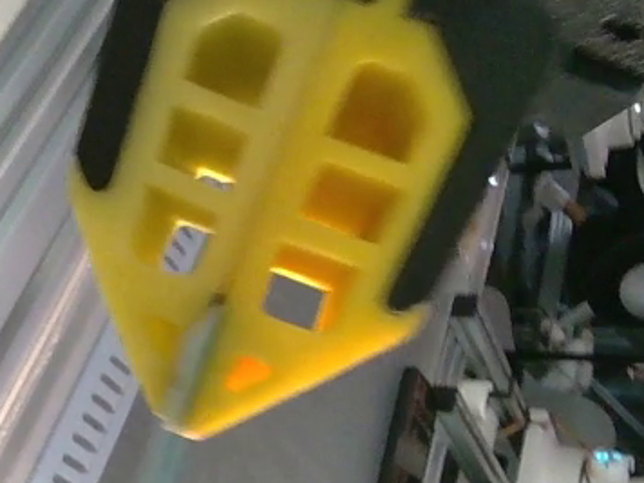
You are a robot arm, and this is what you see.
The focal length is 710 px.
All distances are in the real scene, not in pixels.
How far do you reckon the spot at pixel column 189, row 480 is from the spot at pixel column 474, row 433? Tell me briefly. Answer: Somewhere around 457 mm.
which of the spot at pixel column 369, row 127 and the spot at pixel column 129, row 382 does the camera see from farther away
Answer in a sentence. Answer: I think the spot at pixel column 129, row 382.
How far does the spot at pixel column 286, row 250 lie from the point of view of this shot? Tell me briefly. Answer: Maybe 92 mm.
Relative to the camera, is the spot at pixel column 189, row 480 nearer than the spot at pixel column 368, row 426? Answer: Yes.
